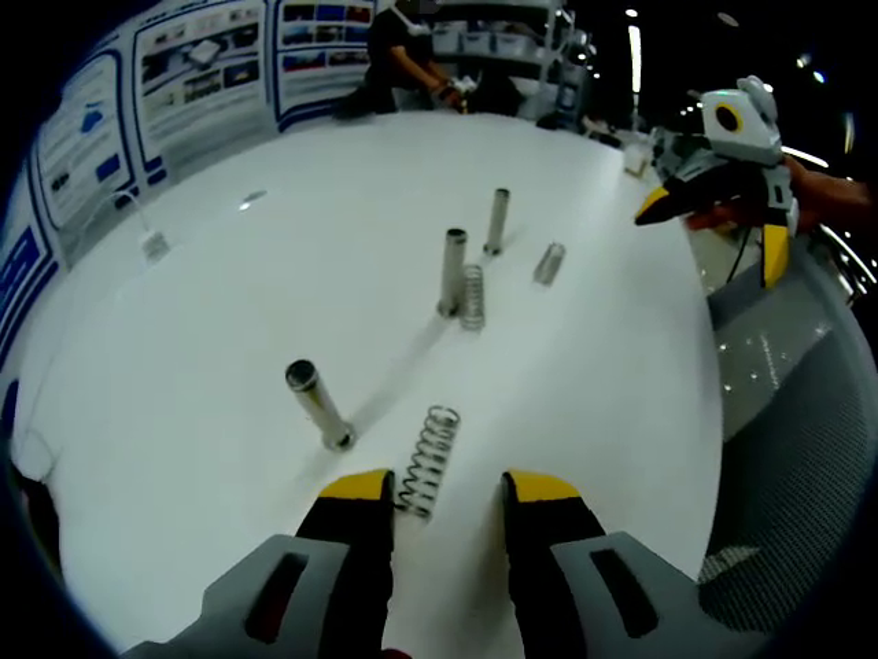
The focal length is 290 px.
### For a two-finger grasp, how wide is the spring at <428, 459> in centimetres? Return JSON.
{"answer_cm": 1.7}

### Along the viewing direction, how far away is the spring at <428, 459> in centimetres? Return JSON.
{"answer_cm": 12.8}

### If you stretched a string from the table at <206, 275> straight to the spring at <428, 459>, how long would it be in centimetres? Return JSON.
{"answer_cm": 26.2}

